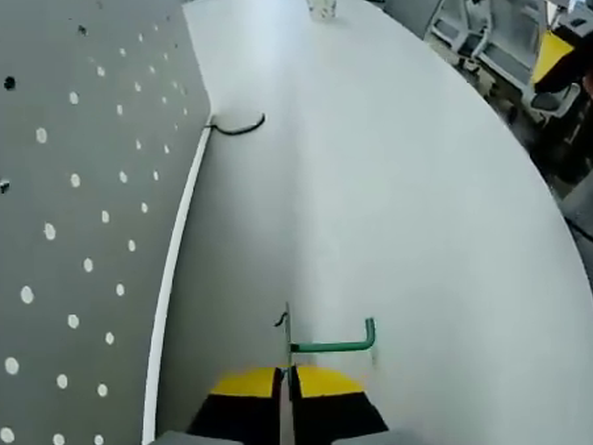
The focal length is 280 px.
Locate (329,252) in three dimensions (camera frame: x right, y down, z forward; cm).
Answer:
(2.1, 1.9, 17.7)

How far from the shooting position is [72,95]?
0.259ft

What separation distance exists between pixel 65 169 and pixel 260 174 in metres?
0.155

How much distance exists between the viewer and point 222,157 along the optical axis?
9.40 inches

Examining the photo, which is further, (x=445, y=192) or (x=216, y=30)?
(x=216, y=30)

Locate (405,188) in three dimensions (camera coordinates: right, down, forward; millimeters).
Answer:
(85, -27, 205)

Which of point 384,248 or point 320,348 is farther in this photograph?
point 384,248

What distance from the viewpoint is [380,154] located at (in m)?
0.229

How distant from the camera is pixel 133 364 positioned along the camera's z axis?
114 millimetres

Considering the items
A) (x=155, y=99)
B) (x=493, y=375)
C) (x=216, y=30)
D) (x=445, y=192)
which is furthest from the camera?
(x=216, y=30)

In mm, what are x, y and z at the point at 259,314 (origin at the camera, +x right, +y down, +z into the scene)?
(-21, 53, 156)

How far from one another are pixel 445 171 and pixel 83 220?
0.833 feet

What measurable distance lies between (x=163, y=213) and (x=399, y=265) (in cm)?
15.6

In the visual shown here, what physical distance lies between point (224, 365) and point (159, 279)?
66 millimetres

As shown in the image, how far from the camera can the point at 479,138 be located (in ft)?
0.797

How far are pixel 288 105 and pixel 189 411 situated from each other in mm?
285

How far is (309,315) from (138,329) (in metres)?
0.098

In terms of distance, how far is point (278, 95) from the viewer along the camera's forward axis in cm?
29.8

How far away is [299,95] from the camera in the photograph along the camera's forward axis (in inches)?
11.58

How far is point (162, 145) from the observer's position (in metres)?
0.167

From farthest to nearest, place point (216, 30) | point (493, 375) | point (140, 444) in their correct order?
point (216, 30) > point (493, 375) > point (140, 444)

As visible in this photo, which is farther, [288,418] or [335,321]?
[335,321]

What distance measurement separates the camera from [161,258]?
161 mm
